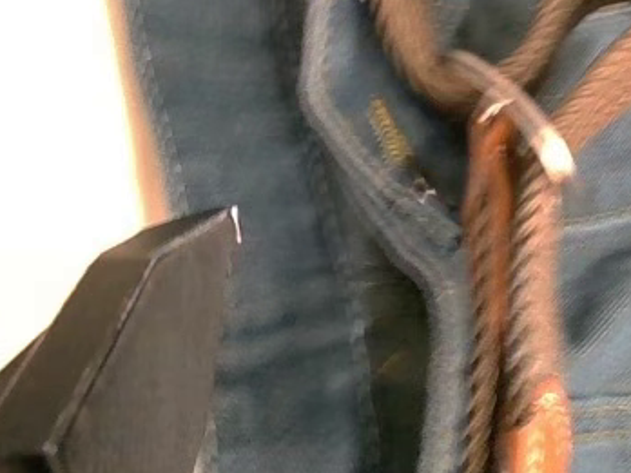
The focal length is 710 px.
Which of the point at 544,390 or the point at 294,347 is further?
the point at 294,347

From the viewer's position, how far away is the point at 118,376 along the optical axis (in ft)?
0.232

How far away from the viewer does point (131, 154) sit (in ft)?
0.544

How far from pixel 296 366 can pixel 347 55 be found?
0.227 feet

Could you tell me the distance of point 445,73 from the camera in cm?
15.5

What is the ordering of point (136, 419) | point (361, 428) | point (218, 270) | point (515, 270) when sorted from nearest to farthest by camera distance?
1. point (136, 419)
2. point (218, 270)
3. point (515, 270)
4. point (361, 428)

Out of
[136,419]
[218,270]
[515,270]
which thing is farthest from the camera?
[515,270]

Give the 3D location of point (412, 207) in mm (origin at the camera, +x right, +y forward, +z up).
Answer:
(20, 145, 6)

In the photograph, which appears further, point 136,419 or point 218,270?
point 218,270

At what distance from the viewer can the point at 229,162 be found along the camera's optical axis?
6.47 inches

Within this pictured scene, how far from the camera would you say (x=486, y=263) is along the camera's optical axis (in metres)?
0.127

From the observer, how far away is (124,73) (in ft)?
0.554

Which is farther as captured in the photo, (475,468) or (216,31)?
(216,31)

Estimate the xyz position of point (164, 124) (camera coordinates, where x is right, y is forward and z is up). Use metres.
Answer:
(-0.034, 0.167, 0.026)

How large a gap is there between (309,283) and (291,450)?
3.3 centimetres

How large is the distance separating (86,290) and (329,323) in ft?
0.271

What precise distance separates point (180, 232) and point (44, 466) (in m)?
0.032

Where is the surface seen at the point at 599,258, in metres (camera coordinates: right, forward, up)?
(0.073, 0.179, -0.006)

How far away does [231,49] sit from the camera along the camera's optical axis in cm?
17.0

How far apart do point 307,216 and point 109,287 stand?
0.283 feet

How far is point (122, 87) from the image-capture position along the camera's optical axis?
0.552ft

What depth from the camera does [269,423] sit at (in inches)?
5.87

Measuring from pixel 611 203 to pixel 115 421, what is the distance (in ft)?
0.498
